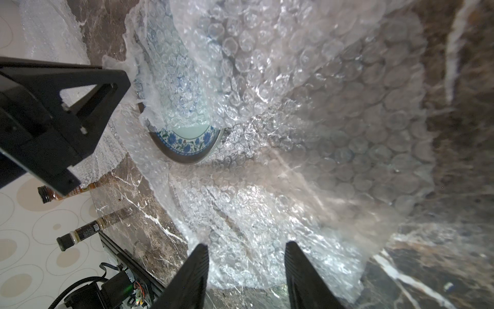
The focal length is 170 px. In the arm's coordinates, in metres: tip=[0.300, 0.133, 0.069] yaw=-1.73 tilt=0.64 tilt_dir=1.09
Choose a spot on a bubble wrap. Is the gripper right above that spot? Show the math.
Bubble wrap: at (316, 174)
Where the gripper would land: (289, 201)
Error right in the picture ≈ 0.018 m
Error up in the picture ≈ 0.027 m
Picture right, in the arm's axes = (cos(yaw), sin(yaw)) = (cos(-1.73), sin(-1.73)) = (-0.159, -0.987)
Picture up, in the arm's axes = (-sin(yaw), cos(yaw)) = (0.987, -0.159)
Move = error right × picture right + error up × picture up = 0.018 × (-0.159, -0.987) + 0.027 × (0.987, -0.159) = (0.024, -0.022) m
Target = tip + move = (0.300, 0.133) + (0.024, -0.022) = (0.324, 0.111) m
Distance to move = √(0.024² + (-0.022)²) = 0.033 m
Lined up (within 0.02 m)? 0.033 ≥ 0.02, so no
